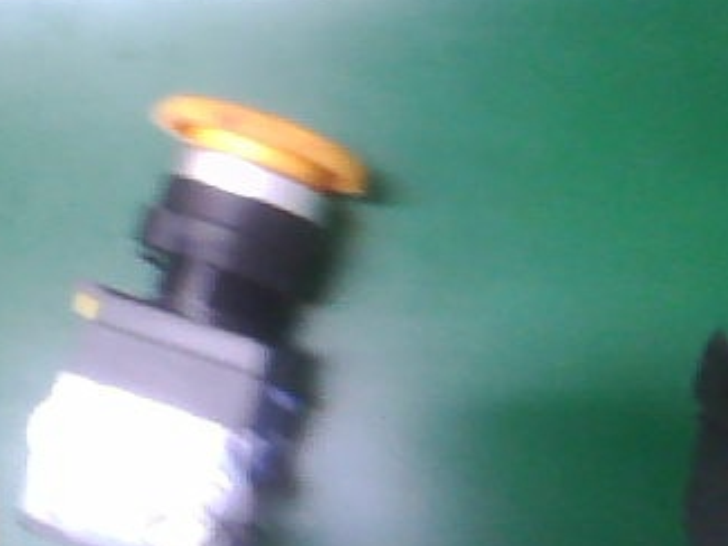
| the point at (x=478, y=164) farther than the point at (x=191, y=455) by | 3.3 cm |
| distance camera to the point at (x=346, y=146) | 21.3 cm |
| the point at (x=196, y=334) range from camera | 18.1 cm |
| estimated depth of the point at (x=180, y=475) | 17.7 cm |
